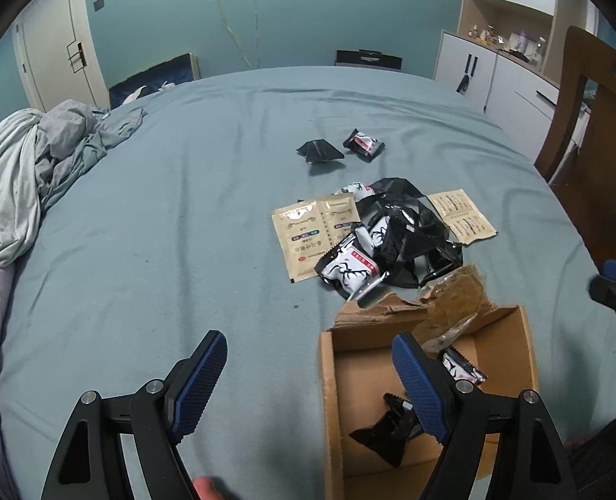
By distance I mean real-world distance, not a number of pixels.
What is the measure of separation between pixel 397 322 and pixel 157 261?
0.266 meters

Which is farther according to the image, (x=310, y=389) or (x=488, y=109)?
(x=488, y=109)

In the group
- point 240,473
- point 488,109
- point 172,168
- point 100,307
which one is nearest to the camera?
point 240,473

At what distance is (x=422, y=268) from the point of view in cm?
26.5

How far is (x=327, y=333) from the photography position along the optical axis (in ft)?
0.501

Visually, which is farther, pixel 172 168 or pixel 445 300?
pixel 172 168

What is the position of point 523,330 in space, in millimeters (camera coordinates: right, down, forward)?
(181, 64, 150)

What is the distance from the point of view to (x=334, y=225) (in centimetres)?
26.4

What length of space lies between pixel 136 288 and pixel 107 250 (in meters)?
0.100

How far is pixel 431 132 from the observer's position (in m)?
0.448

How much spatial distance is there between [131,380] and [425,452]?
293 millimetres

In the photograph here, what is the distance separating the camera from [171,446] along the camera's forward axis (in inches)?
1.80

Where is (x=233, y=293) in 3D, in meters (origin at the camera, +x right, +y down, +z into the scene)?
(-0.075, 0.043, 0.248)

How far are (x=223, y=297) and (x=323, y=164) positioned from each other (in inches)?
9.49

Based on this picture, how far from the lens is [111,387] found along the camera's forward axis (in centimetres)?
17.9

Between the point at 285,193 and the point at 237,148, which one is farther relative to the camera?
the point at 237,148

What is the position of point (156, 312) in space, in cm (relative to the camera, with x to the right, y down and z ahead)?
(-16.2, 6.4, 23.2)

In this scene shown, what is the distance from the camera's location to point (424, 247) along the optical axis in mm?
232

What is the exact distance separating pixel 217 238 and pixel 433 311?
0.239 meters

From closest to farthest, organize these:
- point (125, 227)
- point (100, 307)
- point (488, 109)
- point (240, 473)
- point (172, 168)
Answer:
point (240, 473) → point (100, 307) → point (125, 227) → point (172, 168) → point (488, 109)

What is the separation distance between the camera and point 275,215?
26.4cm

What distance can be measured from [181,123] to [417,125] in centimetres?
52.2

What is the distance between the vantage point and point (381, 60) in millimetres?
1247
